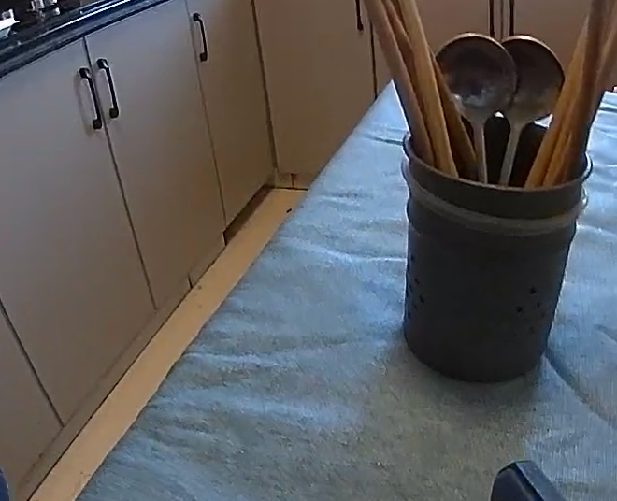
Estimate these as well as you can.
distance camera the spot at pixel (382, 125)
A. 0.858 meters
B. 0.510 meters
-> B. 0.510 meters
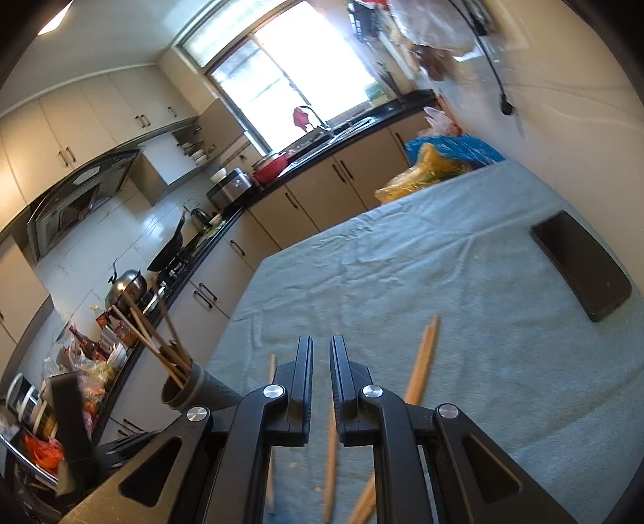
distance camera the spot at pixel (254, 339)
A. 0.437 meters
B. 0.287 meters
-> A. 0.437 meters
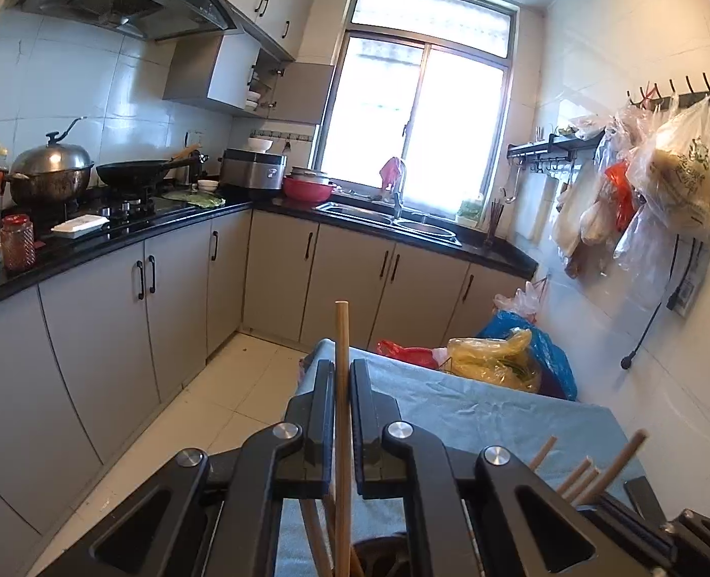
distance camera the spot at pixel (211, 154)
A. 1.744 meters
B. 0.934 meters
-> A. 1.744 meters
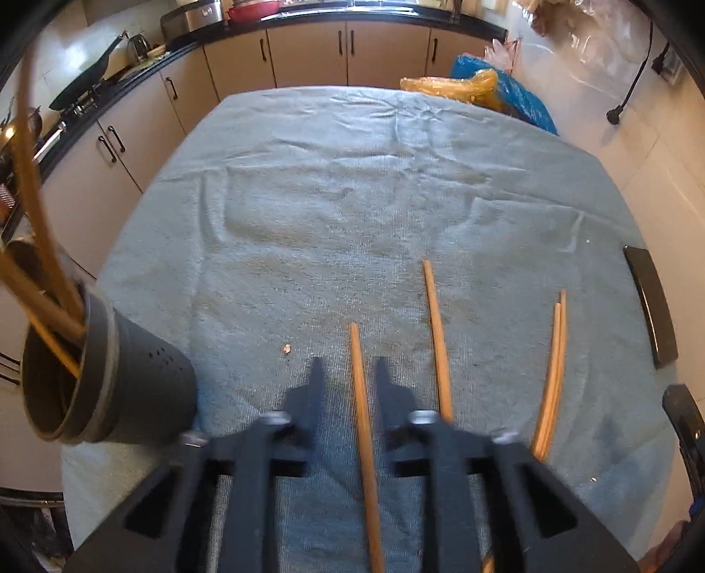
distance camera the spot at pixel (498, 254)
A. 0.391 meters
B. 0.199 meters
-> B. 0.199 meters
